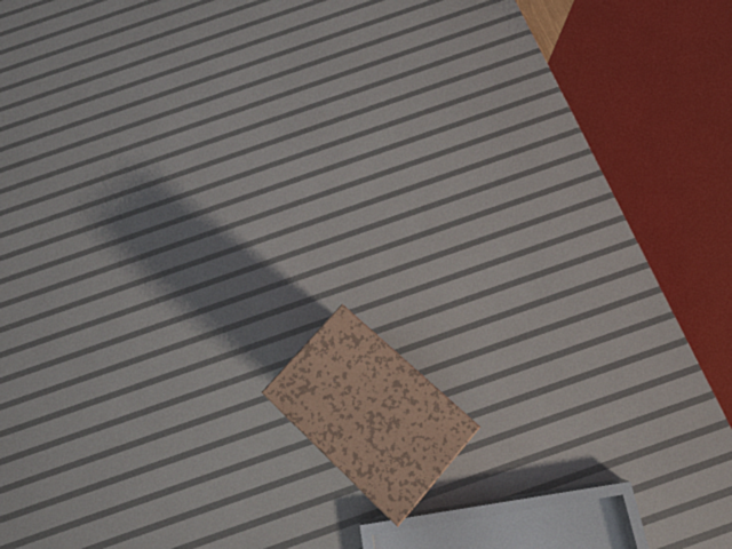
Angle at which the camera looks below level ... 75 degrees
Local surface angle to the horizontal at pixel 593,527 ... 0 degrees
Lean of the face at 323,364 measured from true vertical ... 90 degrees
